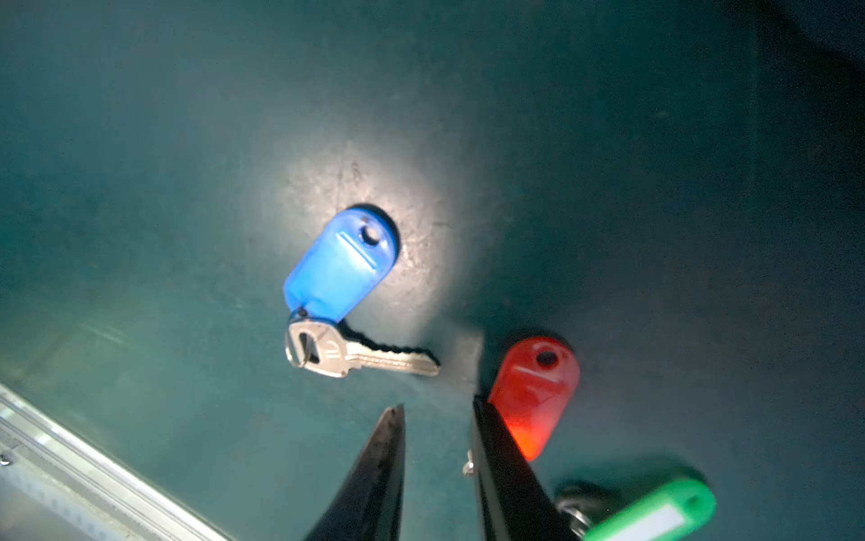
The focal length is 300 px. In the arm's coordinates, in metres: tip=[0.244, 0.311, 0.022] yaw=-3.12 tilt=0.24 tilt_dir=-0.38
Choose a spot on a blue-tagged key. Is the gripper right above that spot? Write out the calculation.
Blue-tagged key: pixel (337, 272)
Going straight down, the gripper lands at: (453, 400)
Gap right in the picture ≈ -0.037 m
Gap up in the picture ≈ 0.045 m
Picture right, in the arm's axes = (cos(yaw), sin(yaw)) = (cos(-3.12), sin(-3.12)) = (-1.000, -0.022)
Picture up, in the arm's axes = (-sin(yaw), cos(yaw)) = (0.022, -1.000)
Move = gap right × picture right + gap up × picture up = -0.037 × (-1.000, -0.022) + 0.045 × (0.022, -1.000) = (0.038, -0.044) m
Goal = tip + move = (0.244, 0.311) + (0.038, -0.044) = (0.282, 0.267) m
Length of the move = √(0.038² + (-0.044)²) = 0.058 m
Lined up (within 0.02 m)? 0.058 ≥ 0.02, so no
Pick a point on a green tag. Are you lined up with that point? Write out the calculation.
Green tag: pixel (656, 511)
Going straight down, the gripper lands at: (453, 400)
Gap right in the picture ≈ 0.067 m
Gap up in the picture ≈ -0.021 m
Picture right, in the arm's axes = (cos(yaw), sin(yaw)) = (cos(-3.12), sin(-3.12)) = (-1.000, -0.022)
Picture up, in the arm's axes = (-sin(yaw), cos(yaw)) = (0.022, -1.000)
Move = gap right × picture right + gap up × picture up = 0.067 × (-1.000, -0.022) + (-0.021) × (0.022, -1.000) = (-0.067, 0.020) m
Goal = tip + move = (0.244, 0.311) + (-0.067, 0.020) = (0.177, 0.331) m
Length of the move = √((-0.067)² + 0.020²) = 0.070 m
Lined up (within 0.02 m)? 0.070 ≥ 0.02, so no
